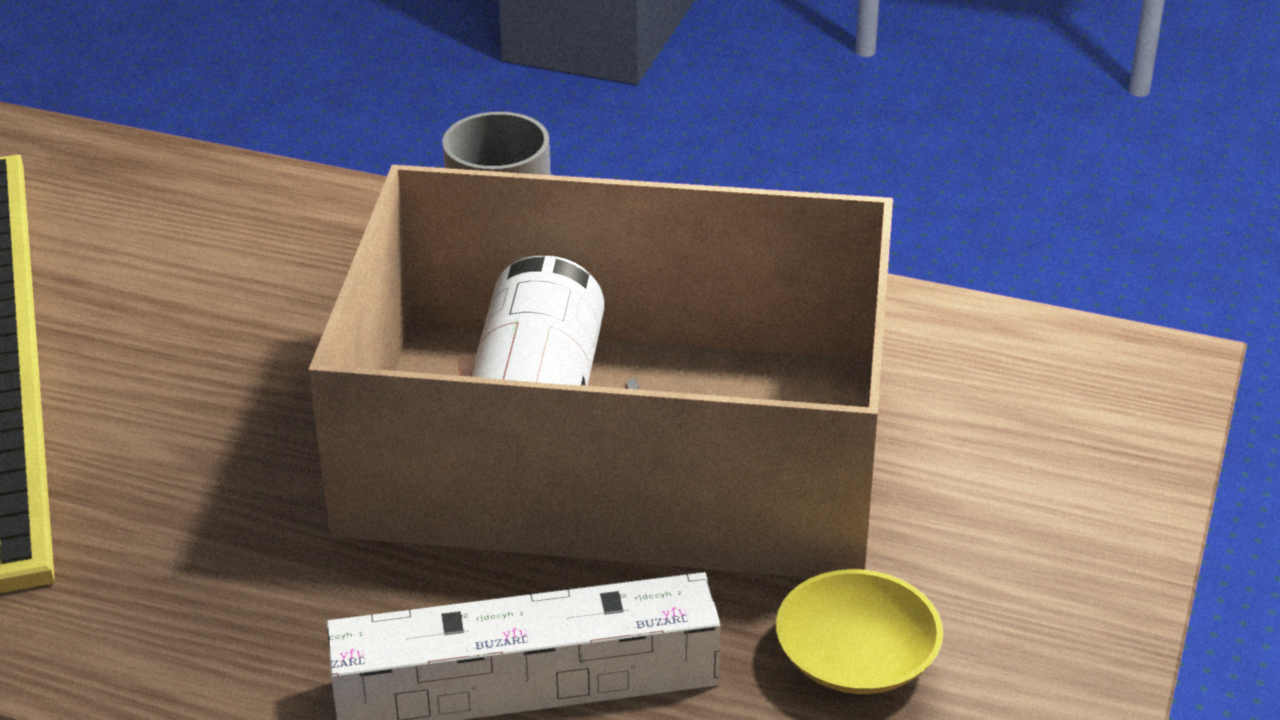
Input: What depth does the camera see the spot at (612, 555) at in mm? Answer in JSON.
Output: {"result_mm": 1185}
Input: dist the box at pixel (526, 651) to the bowl at pixel (859, 630) in mm? Answer in JSON.
Output: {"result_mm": 186}
Input: the box at pixel (526, 651) vs the spot at (565, 27), which is further away
Answer in JSON.
Output: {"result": "spot at (565, 27)"}
Input: Work out how far the spot at (1147, 108) is from the camera's viewpoint. Use mm. Answer in JSON.
Output: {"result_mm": 2876}
Input: How far do you reckon the spot at (612, 555) is from the spot at (1147, 108) in mm? Answer in JSON.
Output: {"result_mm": 1883}
